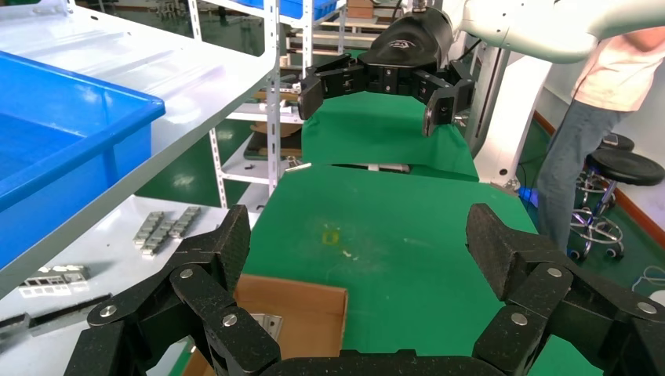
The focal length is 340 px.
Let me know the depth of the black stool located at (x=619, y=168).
173 cm

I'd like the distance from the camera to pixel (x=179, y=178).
226 cm

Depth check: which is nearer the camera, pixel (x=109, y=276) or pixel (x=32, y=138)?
pixel (x=32, y=138)

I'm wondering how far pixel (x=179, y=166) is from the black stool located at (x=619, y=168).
262 cm

